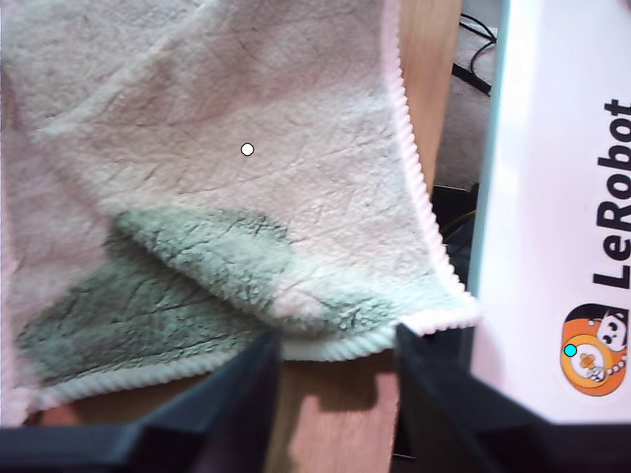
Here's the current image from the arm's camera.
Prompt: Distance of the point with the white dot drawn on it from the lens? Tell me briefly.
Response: About 25.6 centimetres from the camera.

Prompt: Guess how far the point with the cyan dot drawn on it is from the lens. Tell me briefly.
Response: Approximately 23.2 centimetres.

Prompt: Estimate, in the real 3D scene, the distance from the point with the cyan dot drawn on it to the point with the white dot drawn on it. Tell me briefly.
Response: Just about 20.4 centimetres.

